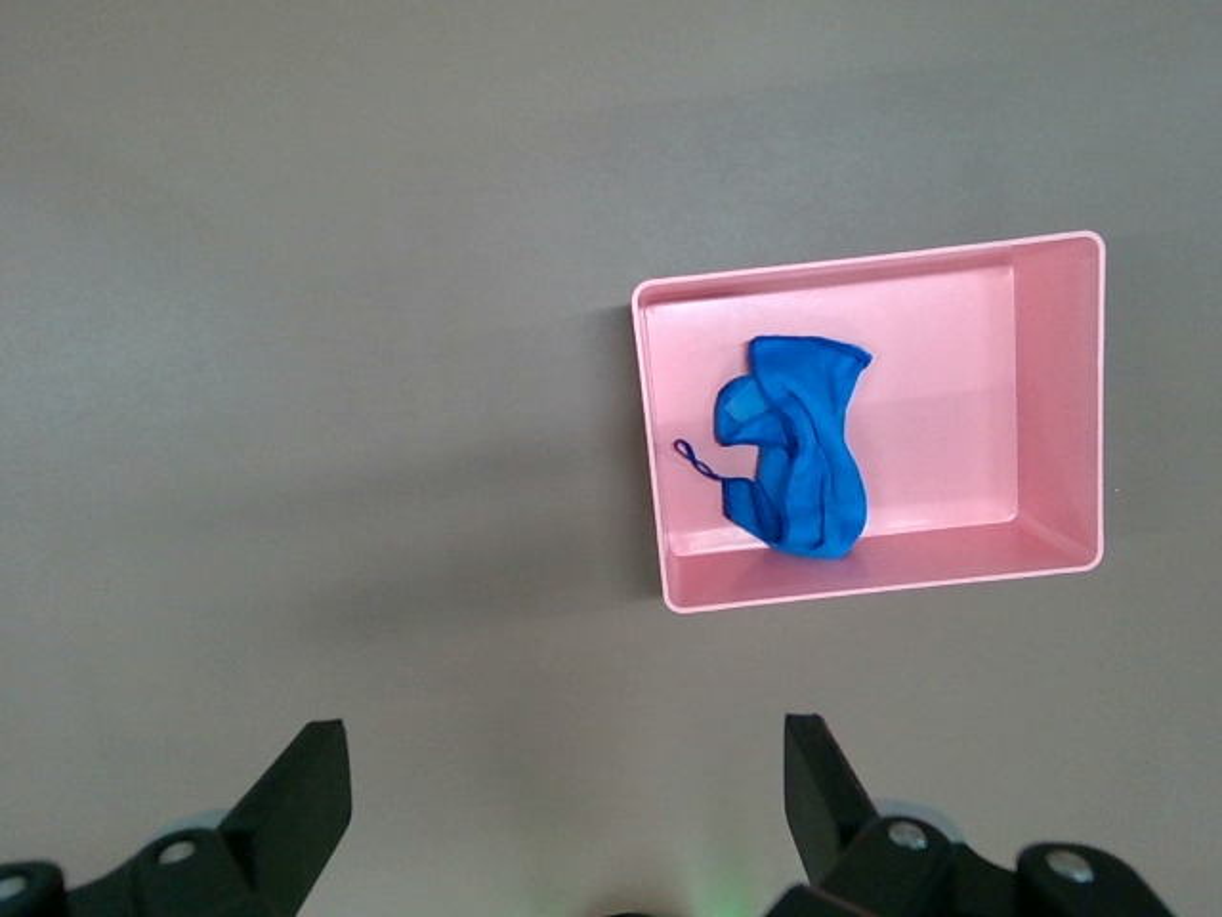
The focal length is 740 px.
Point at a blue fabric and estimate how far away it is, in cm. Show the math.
Position in the image: (802, 459)
Edges: (769, 546), (774, 337)
Span in the image = sqrt((774 - 769)^2 + (546 - 337)^2) = 209 px
Real span ≈ 16.7 cm
Distance from the camera = focal length * real span / span in the image = 740 * 16.7 / 209 = 59.1 cm
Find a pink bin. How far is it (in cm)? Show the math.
Position in the image: (1060, 411)
Edges: (648, 448), (1102, 399)
Span in the image = sqrt((1102 - 648)^2 + (448 - 399)^2) = 457 px
Real span ≈ 33.6 cm
Distance from the camera = focal length * real span / span in the image = 740 * 33.6 / 457 = 54.4 cm
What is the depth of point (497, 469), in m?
0.63
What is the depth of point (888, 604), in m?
0.64
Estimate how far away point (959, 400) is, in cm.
60.8
